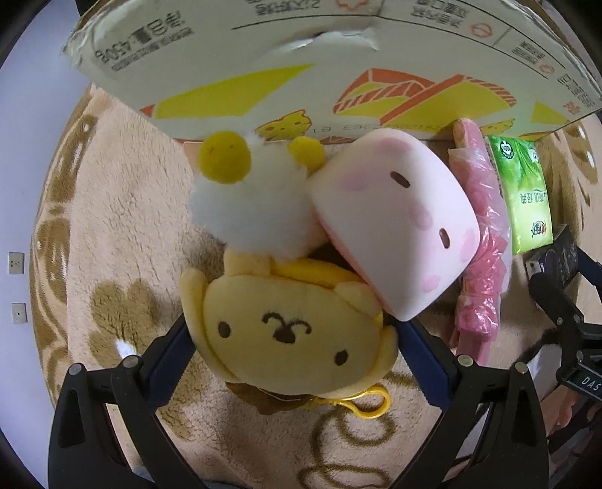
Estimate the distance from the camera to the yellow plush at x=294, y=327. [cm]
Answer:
8.1 centimetres
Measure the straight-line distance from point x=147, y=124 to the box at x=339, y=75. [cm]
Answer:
15.1 centimetres
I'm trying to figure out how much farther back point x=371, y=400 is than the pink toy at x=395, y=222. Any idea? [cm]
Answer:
4.4 centimetres
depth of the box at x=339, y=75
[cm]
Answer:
6.0 centimetres
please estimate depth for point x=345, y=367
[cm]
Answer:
8.1 centimetres
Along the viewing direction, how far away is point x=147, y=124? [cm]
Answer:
13.1 centimetres
